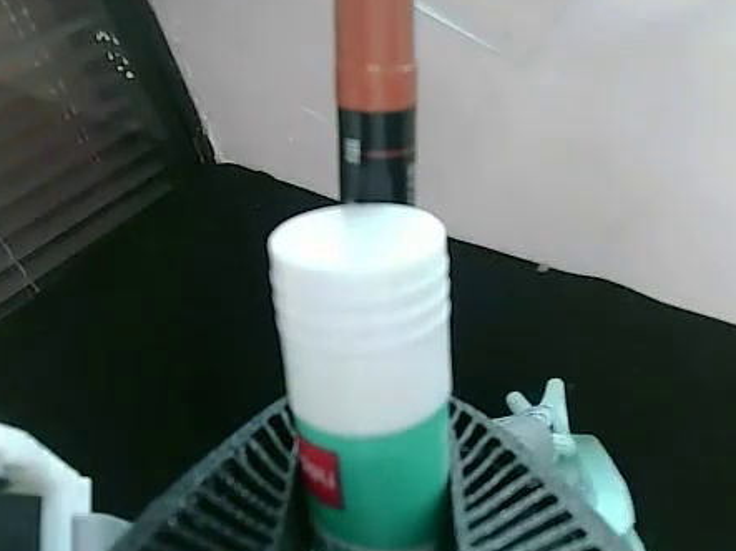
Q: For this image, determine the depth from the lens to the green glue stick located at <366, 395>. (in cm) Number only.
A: 9.6
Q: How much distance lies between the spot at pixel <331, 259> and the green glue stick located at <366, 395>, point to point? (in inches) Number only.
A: 0.7
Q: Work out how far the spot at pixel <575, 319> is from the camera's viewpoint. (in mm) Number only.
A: 597
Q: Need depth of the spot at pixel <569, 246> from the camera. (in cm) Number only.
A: 64.1
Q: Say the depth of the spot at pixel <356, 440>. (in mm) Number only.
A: 96
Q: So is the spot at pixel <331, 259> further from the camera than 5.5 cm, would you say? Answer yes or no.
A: Yes.
